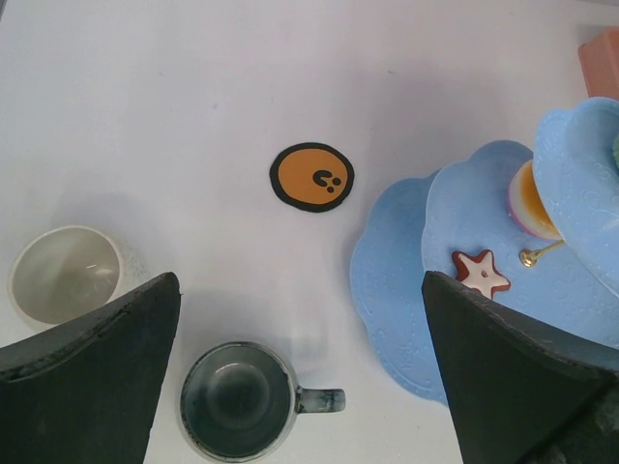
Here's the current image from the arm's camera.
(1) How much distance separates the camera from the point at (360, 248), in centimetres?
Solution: Roughly 41.4 cm from the viewpoint.
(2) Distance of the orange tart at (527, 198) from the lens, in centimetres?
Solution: Estimated at 32.4 cm.
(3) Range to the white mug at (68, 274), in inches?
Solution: The white mug at (68, 274) sits about 13.8 in away.
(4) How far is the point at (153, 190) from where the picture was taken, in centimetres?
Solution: I'd estimate 41.3 cm.
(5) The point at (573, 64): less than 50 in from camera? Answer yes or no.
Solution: yes
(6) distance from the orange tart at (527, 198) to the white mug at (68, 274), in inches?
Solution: Roughly 15.1 in.
